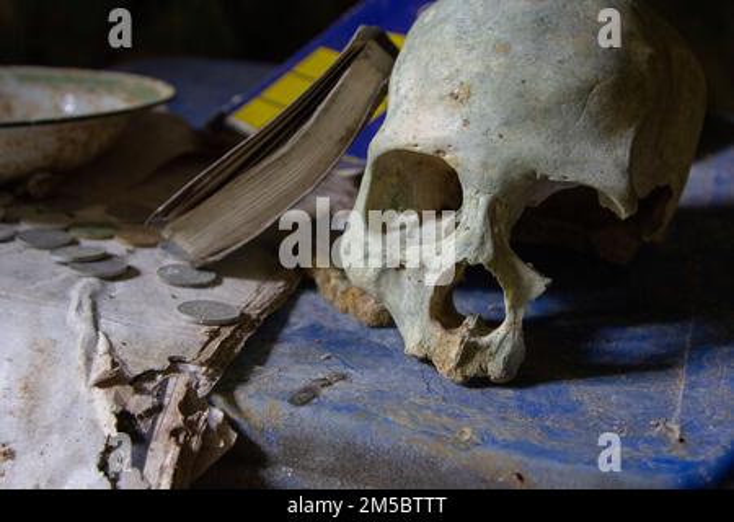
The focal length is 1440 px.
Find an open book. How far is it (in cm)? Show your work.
Location: (281, 155)
Opposite edges: (183, 250), (395, 48)
Apparent size = √((395 − 183)² + (250 − 48)²) = 293 px
Physical size ≈ 13.0 cm
Distance = focal length × physical size ÷ apparent size = 1440 × 13.0 ÷ 293 = 63.9 cm
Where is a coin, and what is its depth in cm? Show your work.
Location: (209, 314)
Opposite edges: (178, 309), (238, 317)
Apparent size = √((238 − 178)² + (317 − 309)²) = 61 px
Physical size ≈ 2.5 cm
Distance = focal length × physical size ÷ apparent size = 1440 × 2.5 ÷ 61 = 59.0 cm
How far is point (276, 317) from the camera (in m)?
0.614
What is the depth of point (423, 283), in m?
0.564
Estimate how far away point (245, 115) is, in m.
0.821
